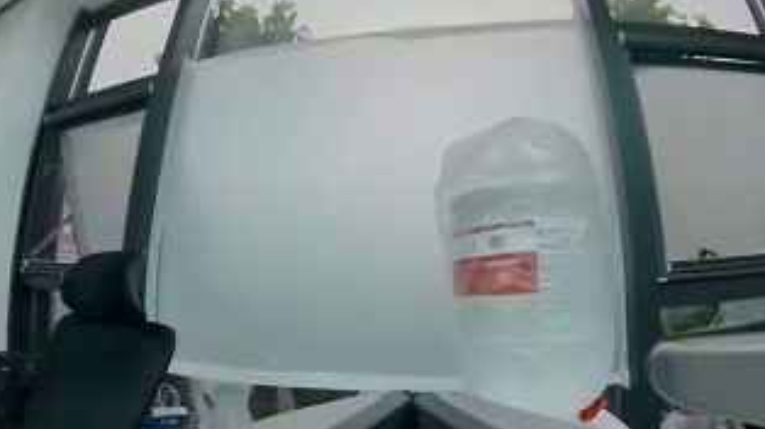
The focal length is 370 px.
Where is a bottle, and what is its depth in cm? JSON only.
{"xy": [525, 262], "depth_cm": 48.4}
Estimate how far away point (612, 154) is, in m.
1.03
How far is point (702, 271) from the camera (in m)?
0.90
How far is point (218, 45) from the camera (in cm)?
145.8
